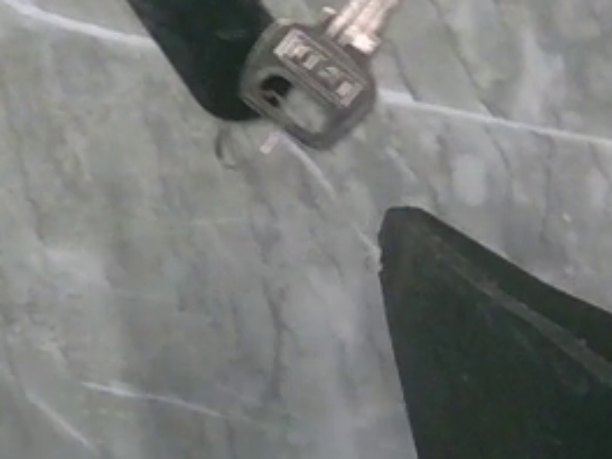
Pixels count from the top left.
Query: Is the surface at [462, 413] nearer the camera than the surface at [49, 325], or is it the reverse? Tell me briefly.
Result: Closer: the surface at [462, 413]
Query: is the surface at [177, 89] further away than 12 centimetres from cam
Return a boolean.
Result: true
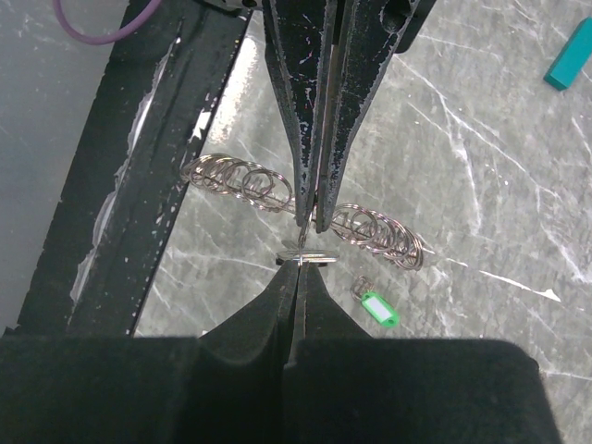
Query: is the surface at [9, 58] further away than 80 centimetres from cam
Return a boolean.
Result: false
